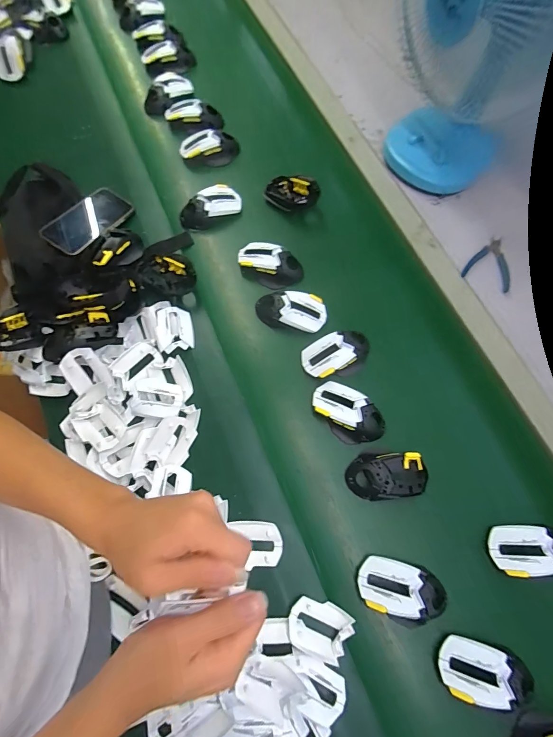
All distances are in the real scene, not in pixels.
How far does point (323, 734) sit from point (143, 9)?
4.539 feet

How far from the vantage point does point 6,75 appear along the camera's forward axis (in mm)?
794

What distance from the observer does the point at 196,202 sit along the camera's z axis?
0.681 meters

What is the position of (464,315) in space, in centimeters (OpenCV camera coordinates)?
(33.2, -9.3, 64.5)

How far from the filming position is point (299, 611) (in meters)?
0.472

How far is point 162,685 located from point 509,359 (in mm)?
626

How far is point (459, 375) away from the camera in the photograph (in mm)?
633

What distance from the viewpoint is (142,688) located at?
9.56 inches

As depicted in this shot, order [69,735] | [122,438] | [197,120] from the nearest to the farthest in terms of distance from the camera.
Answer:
[69,735] < [122,438] < [197,120]

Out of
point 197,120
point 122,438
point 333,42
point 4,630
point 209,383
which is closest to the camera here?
point 4,630

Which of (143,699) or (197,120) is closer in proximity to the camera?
(143,699)

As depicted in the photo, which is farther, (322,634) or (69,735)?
(322,634)

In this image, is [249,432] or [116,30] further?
[116,30]

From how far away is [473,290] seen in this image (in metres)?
0.651

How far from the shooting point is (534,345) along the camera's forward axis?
23.43 inches

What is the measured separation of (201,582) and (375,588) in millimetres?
324

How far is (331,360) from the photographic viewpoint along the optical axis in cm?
58.4

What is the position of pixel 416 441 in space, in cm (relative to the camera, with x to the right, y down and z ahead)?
(24.2, 12.6, 63.0)

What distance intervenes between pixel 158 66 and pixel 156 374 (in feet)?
2.387

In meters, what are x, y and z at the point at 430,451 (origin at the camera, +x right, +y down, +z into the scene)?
(0.258, 0.140, 0.613)

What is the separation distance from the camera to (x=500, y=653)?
454mm

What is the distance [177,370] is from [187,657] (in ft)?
1.329

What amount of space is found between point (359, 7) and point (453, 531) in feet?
3.736
